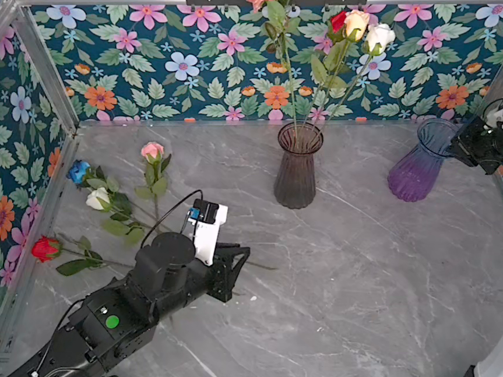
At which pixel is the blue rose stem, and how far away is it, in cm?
(80, 172), 104.8 cm
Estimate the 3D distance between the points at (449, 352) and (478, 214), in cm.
35.8
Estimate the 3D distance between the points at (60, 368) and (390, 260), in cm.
70.8
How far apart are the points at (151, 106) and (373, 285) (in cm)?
75.3
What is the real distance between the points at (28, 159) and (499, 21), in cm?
119.0
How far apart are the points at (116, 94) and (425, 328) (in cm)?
95.4
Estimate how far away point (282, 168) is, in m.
0.974
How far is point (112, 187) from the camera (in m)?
1.049
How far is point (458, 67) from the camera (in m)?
1.121
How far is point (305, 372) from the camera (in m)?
0.813
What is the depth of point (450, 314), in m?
0.885
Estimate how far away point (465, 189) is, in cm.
108.4
